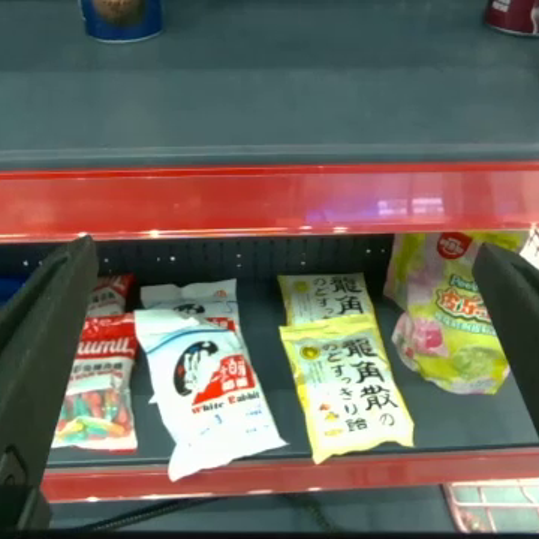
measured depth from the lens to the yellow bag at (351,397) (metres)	0.597
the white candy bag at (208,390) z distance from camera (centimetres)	57.5
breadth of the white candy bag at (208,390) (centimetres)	11.8
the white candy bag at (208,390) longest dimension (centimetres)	18.4
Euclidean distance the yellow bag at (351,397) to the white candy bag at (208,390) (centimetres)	17.2
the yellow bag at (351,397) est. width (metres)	0.120
